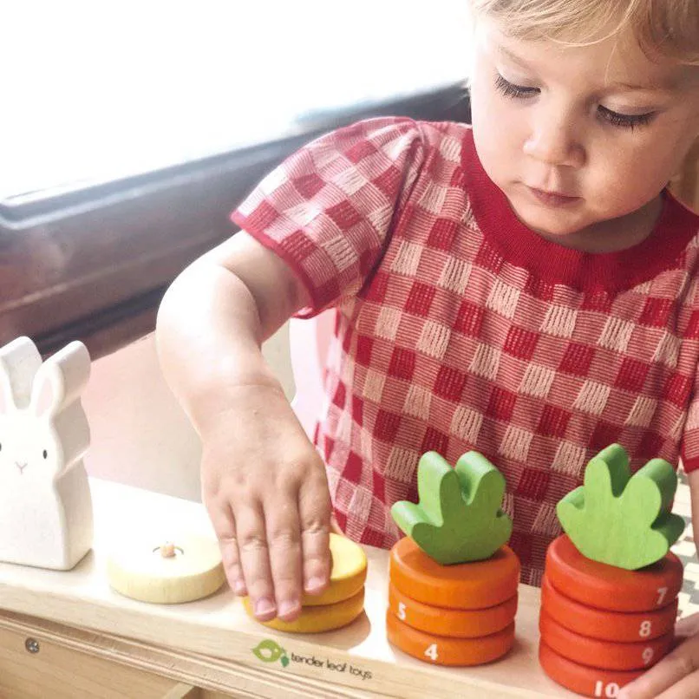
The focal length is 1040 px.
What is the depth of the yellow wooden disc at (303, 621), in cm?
53.8
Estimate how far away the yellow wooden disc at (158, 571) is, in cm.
56.9
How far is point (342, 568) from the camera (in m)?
0.543
